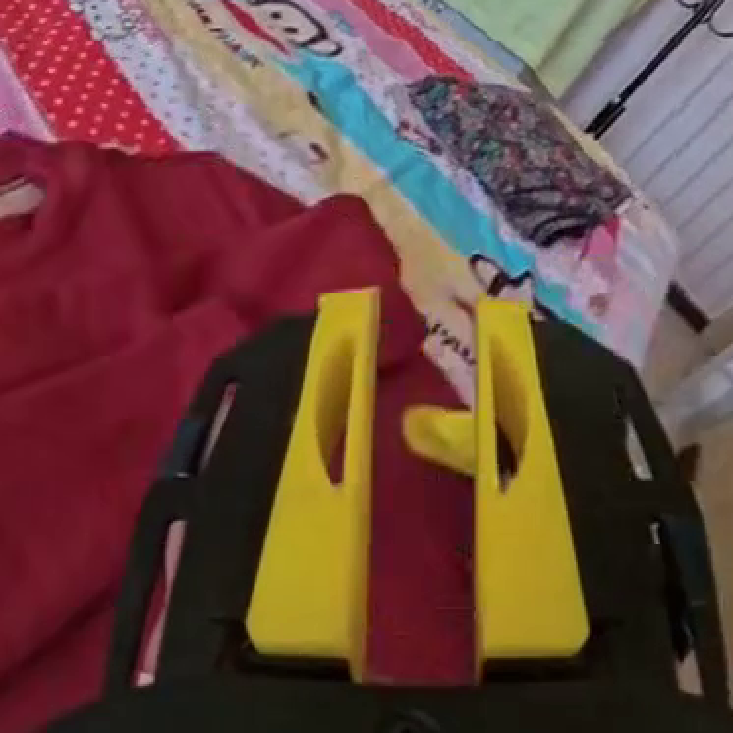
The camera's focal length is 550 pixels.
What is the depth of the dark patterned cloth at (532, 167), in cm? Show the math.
Real size ≈ 36.8 cm
Opposite edges: (448, 77), (591, 229)
Size in pixels = sqrt((591 - 448)^2 + (229 - 77)^2) = 209 px
Depth = focal length * real size / size in pixels = 550 * 36.8 / 209 = 96.8 cm
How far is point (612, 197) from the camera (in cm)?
106.6
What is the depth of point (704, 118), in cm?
259.6
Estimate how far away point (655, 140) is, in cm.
276.5
